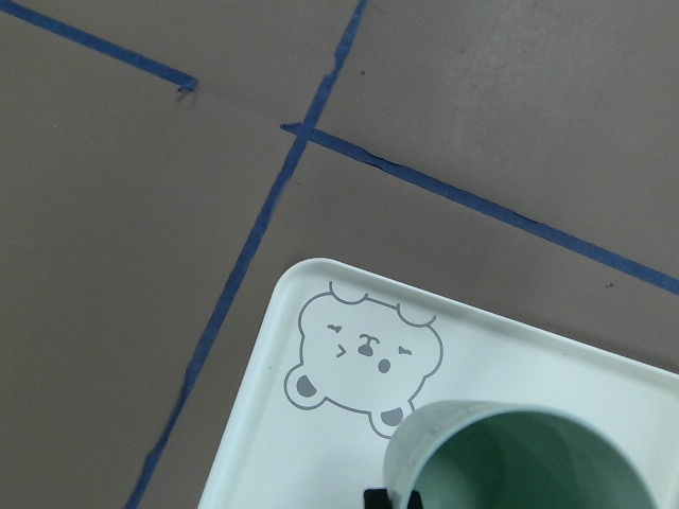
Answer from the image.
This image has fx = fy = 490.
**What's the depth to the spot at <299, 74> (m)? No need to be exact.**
Roughly 0.36 m.

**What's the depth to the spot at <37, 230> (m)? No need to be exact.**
Roughly 0.35 m.

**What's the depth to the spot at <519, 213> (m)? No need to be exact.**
Roughly 0.35 m.

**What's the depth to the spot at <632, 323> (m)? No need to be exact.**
Roughly 0.34 m.

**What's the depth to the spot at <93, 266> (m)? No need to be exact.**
Roughly 0.35 m.

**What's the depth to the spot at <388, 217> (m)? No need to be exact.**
Roughly 0.35 m.

